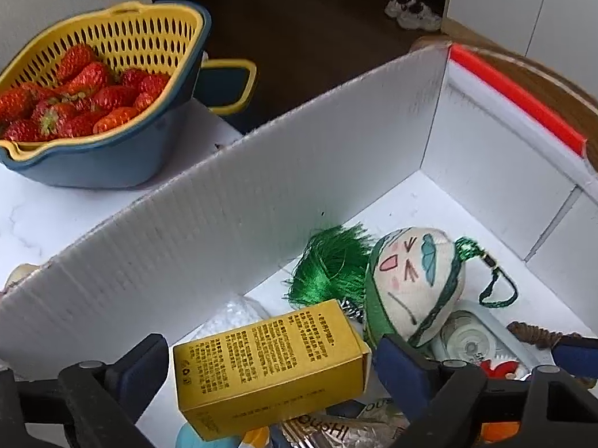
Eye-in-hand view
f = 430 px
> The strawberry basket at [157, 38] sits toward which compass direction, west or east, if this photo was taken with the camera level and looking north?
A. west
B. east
A. west
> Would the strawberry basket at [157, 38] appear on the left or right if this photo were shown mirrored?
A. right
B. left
A. right
